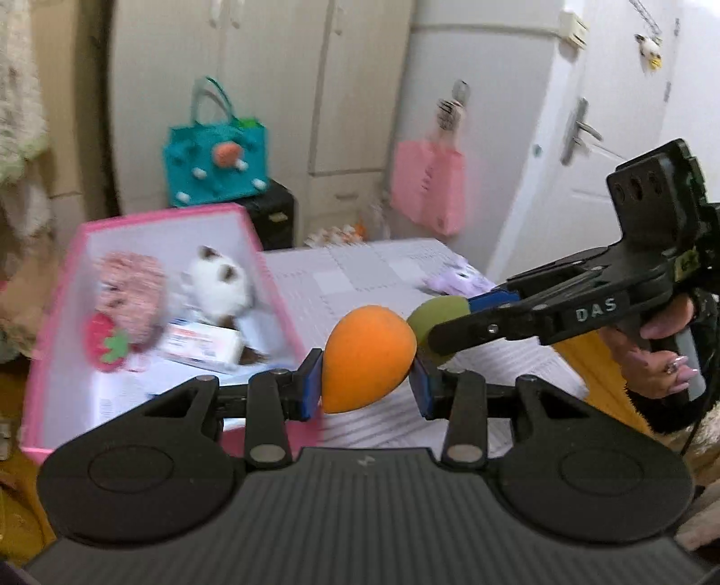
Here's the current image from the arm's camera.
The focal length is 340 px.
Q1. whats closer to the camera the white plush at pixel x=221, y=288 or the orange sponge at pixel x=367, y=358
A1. orange sponge

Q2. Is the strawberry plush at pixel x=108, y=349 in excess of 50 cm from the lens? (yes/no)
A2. no

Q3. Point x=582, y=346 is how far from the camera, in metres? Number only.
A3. 1.388

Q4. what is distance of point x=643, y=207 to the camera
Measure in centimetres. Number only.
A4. 15.4

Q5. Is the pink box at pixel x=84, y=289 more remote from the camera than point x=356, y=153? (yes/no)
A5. no

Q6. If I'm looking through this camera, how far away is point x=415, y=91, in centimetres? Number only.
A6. 110.7

